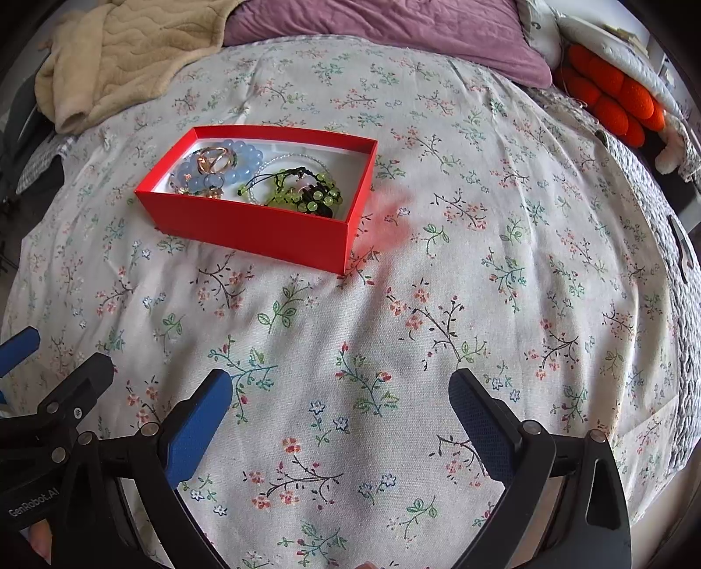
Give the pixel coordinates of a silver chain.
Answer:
(298, 159)

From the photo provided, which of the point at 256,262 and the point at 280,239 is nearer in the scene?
the point at 280,239

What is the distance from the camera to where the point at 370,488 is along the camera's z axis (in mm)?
131

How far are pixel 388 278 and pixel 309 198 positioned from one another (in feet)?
0.251

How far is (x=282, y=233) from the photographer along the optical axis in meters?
0.166

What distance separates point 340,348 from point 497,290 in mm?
130

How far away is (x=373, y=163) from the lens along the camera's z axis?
7.11 inches

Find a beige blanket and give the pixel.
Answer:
[127, 48]

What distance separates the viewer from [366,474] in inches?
5.35

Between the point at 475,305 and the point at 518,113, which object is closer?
the point at 475,305

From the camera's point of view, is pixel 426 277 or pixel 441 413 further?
pixel 426 277

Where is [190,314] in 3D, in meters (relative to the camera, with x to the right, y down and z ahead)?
(-0.114, 0.014, 0.178)

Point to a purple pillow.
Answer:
(394,30)

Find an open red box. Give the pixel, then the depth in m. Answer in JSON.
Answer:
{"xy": [258, 230], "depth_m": 0.169}

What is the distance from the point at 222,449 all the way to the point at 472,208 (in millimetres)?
277

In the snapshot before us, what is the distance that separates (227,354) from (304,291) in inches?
2.72

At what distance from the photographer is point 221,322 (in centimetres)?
17.5

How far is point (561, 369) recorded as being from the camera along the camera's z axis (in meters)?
0.158

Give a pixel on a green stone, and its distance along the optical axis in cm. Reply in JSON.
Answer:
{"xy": [313, 205], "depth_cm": 15.6}

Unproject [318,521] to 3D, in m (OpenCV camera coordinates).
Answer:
(-0.015, 0.139, 0.123)

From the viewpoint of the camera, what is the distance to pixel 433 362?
166mm

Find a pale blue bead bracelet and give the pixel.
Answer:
[245,164]

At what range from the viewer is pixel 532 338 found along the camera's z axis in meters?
0.173
